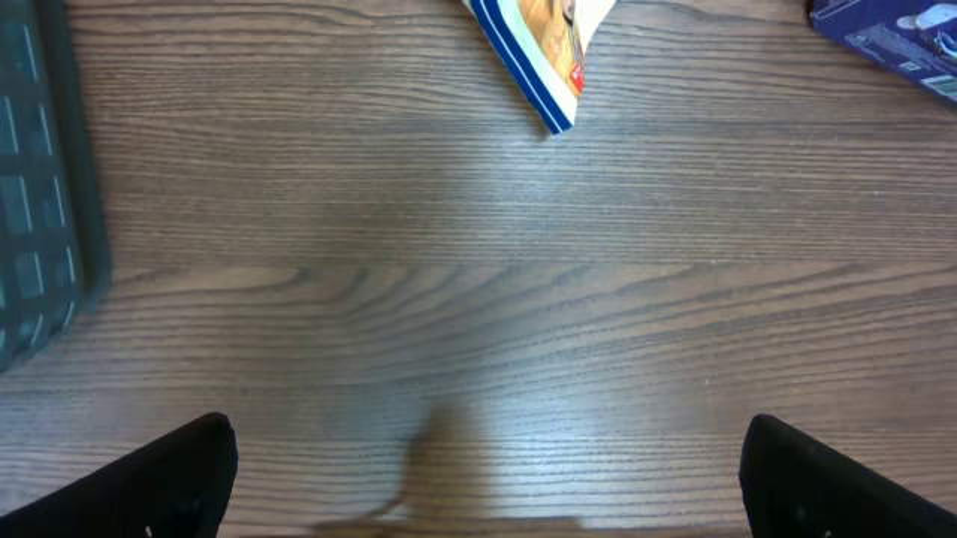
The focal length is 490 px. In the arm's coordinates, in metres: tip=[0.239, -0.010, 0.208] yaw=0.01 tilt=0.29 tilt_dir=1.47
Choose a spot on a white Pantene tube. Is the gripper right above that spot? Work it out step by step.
White Pantene tube: at (540, 30)
Spot straight below the gripper: (467, 265)
Offset right in the image ≈ 0.033 m
Offset up in the image ≈ 0.124 m
Image right, in the arm's axes = (cos(yaw), sin(yaw)) = (cos(0.01), sin(0.01)) = (1.000, 0.010)
Image up, in the arm's axes = (-sin(yaw), cos(yaw)) = (-0.010, 1.000)
Move = offset right × image right + offset up × image up = 0.033 × (1.000, 0.010) + 0.124 × (-0.010, 1.000) = (0.032, 0.124) m
Target = tip + move = (0.239, -0.010) + (0.032, 0.124) = (0.271, 0.114) m
Length of the move = √(0.032² + 0.124²) = 0.128 m
Lined up (within 0.02 m)? 0.128 ≥ 0.02, so no
